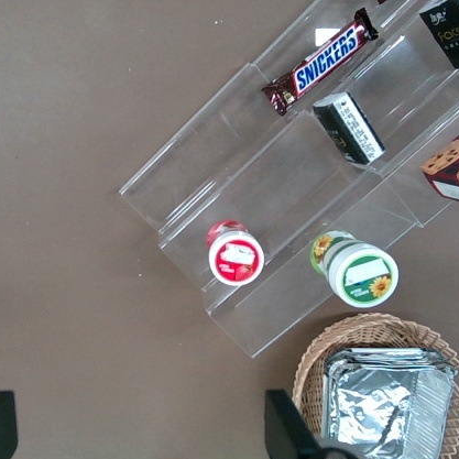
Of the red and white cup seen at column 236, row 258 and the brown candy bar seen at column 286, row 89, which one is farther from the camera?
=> the brown candy bar
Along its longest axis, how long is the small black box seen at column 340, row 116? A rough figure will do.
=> 8 cm
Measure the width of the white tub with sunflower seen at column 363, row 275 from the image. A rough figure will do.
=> 5 cm
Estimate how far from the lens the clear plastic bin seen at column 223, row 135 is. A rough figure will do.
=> 57 cm
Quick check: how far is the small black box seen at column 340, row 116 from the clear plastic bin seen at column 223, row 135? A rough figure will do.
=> 18 cm
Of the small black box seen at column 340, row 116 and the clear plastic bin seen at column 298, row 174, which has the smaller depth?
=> the small black box
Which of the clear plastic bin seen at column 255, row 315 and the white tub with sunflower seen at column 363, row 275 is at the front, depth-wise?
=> the white tub with sunflower
